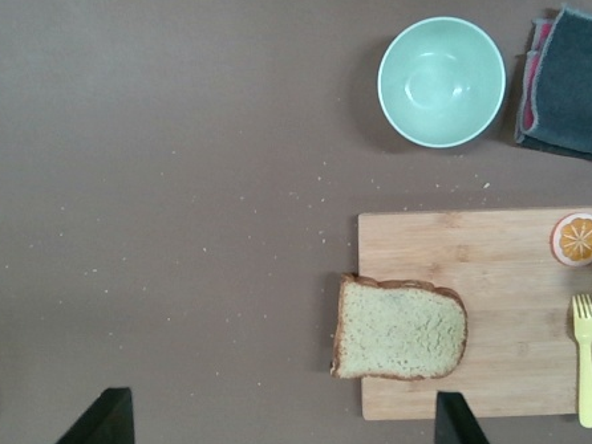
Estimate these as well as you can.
Which sideways direction, left or right, would bring the gripper nearer to the brown wholemeal bread slice seen at (401, 328) as the camera sees it?
right
If the arm reached for the image centre instead of the mint bowl seen at (442, 69), which way would it need to shift to reach the mint bowl seen at (442, 69), left or right?
right
Within the frame, could more equal-width items be lined up side by side to the right of the brown wholemeal bread slice seen at (401, 328) than to its left?
no
